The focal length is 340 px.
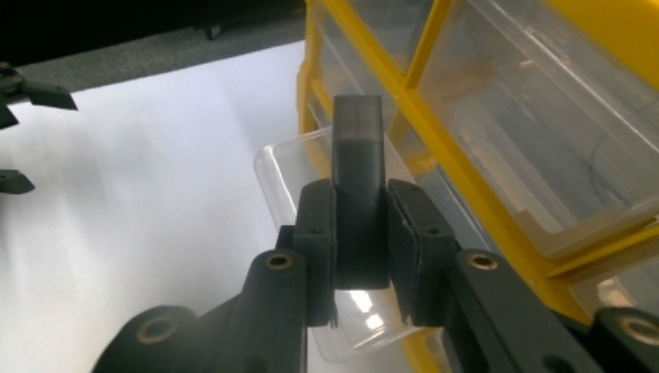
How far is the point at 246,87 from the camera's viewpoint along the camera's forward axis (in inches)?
19.02

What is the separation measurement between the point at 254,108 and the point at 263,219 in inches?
6.69

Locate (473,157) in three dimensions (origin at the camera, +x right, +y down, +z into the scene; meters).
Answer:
(0.075, -0.015, 0.176)

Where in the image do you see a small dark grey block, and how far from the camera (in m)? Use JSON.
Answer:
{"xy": [358, 187], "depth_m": 0.097}

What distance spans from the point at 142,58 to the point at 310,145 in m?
1.582

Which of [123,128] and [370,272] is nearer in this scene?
[370,272]

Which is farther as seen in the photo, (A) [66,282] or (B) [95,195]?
(B) [95,195]

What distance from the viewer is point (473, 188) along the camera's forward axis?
0.171 meters

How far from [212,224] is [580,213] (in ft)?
1.096

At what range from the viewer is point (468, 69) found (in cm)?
16.2

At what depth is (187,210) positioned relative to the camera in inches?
15.00

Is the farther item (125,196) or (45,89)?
(125,196)

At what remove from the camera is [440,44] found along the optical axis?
0.559 ft

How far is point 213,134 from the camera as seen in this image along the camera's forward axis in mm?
437

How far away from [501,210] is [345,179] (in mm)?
104

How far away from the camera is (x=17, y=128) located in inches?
16.26

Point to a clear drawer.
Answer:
(285,170)

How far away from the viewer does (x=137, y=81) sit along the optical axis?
18.47 inches

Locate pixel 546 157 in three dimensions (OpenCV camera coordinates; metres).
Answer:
(0.093, -0.012, 0.144)
